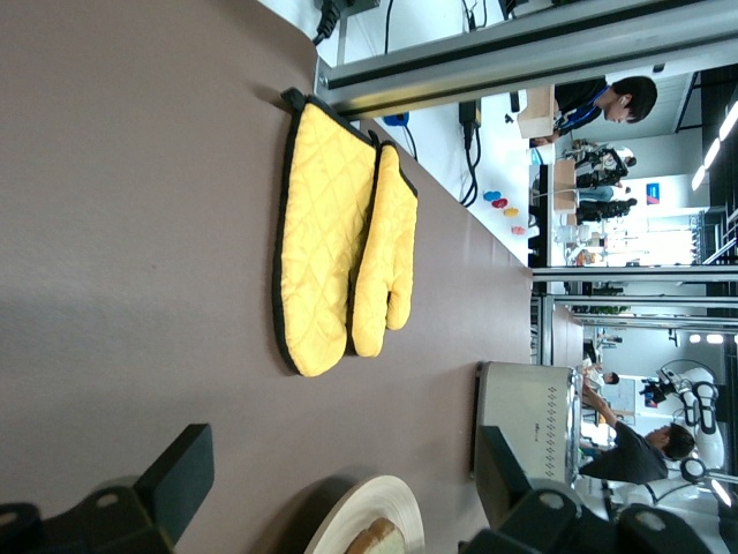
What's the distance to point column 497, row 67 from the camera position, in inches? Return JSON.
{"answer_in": 13.4}

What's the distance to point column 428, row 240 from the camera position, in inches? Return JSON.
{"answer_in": 26.3}

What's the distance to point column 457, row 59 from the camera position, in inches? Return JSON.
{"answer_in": 14.0}

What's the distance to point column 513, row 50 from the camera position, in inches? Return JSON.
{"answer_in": 13.2}

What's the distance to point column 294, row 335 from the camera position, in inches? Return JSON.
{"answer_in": 13.9}

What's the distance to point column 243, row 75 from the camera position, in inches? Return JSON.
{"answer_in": 12.9}

